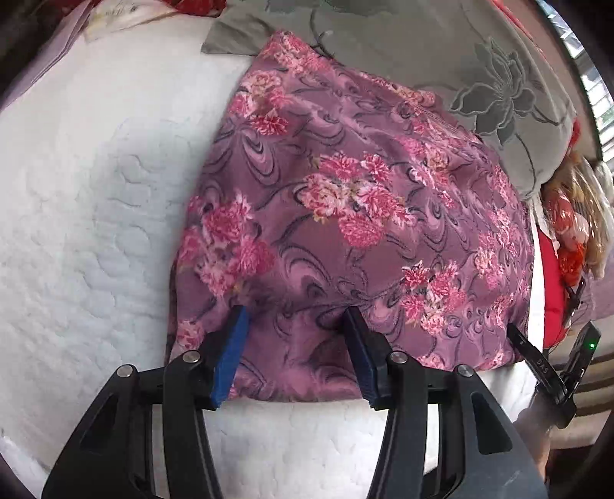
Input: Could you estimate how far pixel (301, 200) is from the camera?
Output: 11.0 centimetres
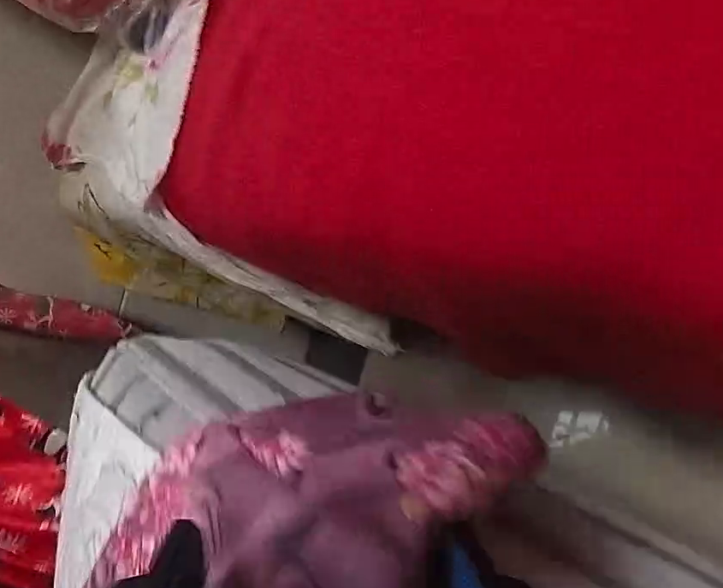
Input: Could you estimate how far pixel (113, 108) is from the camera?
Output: 34.5 centimetres
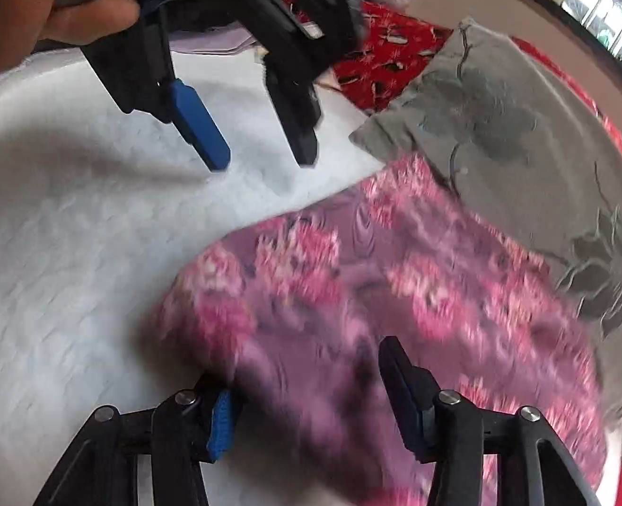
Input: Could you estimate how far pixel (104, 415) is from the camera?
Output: 6.0 centimetres
